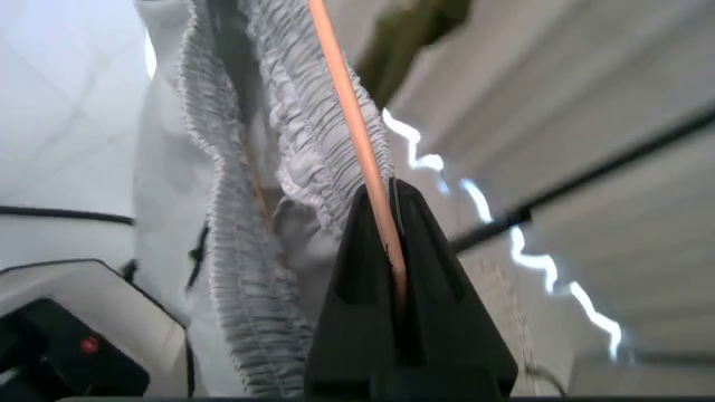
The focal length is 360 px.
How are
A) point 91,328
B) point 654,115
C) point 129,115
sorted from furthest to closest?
point 129,115
point 654,115
point 91,328

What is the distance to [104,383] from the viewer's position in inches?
26.65

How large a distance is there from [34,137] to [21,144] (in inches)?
1.32

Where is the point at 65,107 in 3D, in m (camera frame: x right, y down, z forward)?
(-0.879, -0.278, 1.070)

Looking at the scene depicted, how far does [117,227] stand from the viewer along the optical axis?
1.010m

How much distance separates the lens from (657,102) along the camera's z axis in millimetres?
913

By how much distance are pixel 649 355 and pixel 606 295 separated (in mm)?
241

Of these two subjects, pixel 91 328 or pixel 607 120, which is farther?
pixel 607 120

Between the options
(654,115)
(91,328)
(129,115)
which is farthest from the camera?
(129,115)

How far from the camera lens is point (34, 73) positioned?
107.1 centimetres

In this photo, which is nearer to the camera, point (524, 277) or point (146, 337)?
point (146, 337)

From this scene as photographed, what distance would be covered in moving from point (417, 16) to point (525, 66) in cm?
73.9

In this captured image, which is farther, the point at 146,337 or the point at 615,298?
the point at 615,298

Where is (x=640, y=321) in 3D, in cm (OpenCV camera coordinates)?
(113.7, 48.6, 141.8)

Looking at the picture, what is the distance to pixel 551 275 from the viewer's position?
1511 millimetres

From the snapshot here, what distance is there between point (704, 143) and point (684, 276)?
53.6cm

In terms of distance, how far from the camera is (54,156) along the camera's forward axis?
3.317ft

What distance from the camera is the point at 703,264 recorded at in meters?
1.122

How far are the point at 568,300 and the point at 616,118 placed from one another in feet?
2.840

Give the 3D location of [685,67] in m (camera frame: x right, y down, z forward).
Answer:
(0.774, -0.311, 0.836)

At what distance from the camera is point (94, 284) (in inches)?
28.63

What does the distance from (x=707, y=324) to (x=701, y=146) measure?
2.427 feet

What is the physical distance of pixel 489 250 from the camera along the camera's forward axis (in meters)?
1.480
